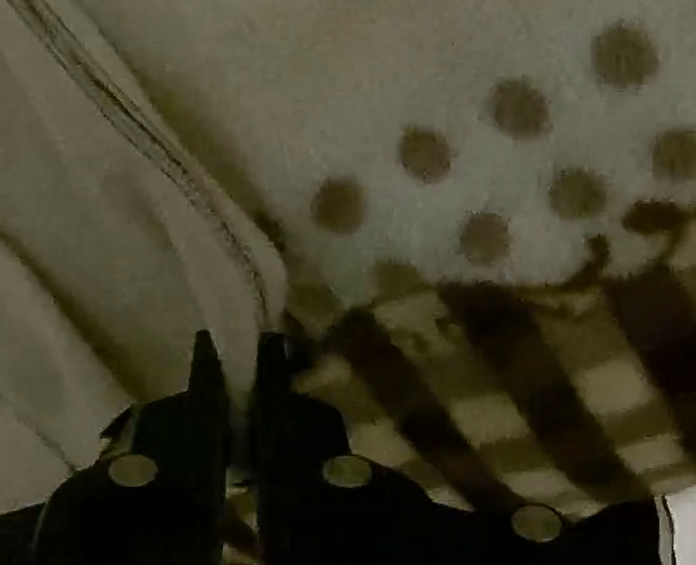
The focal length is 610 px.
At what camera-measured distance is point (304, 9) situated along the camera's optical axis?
0.094m

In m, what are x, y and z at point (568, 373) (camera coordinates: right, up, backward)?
(0.042, -0.018, -0.110)

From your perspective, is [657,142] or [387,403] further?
[387,403]

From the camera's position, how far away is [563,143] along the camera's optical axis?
0.094 m

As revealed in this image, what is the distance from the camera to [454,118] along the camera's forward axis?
0.319 feet

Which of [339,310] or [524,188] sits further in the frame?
[339,310]

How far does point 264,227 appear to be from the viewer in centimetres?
12.0

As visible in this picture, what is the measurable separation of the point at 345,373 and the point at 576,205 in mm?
58

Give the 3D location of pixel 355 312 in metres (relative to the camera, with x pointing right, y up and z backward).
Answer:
(0.002, -0.006, -0.123)

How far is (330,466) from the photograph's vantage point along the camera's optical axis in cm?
8.9

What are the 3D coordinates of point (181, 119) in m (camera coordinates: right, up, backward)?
(-0.032, 0.031, -0.112)

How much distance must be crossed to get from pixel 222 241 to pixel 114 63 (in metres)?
0.042

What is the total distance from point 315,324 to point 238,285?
19 millimetres

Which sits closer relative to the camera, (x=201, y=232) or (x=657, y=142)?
(x=657, y=142)

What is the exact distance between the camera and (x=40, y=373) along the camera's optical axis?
0.495 feet

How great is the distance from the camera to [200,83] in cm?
10.7

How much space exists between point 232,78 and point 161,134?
0.020 m

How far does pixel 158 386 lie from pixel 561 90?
112 millimetres

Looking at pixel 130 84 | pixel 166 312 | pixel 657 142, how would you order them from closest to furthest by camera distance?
pixel 657 142 → pixel 130 84 → pixel 166 312

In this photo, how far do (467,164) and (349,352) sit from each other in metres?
0.047

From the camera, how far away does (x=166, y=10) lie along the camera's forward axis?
3.99 inches

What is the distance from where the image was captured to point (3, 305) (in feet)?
0.483

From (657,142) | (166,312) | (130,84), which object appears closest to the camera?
(657,142)
